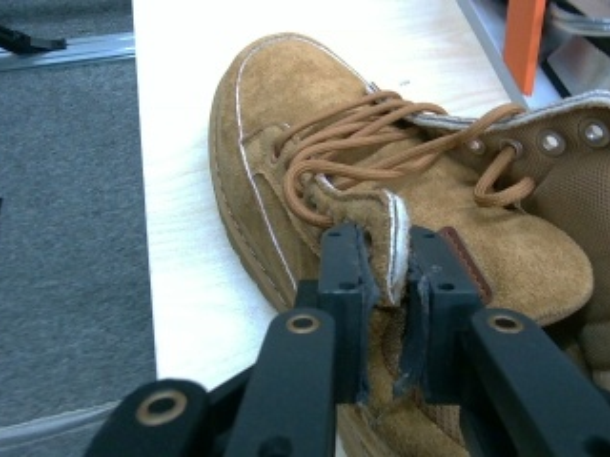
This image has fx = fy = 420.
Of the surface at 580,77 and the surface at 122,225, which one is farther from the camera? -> surface at 122,225
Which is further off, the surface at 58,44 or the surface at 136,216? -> surface at 58,44
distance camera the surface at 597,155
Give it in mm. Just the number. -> 114
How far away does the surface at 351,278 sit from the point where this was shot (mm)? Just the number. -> 82
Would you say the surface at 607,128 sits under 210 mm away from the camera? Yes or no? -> Yes
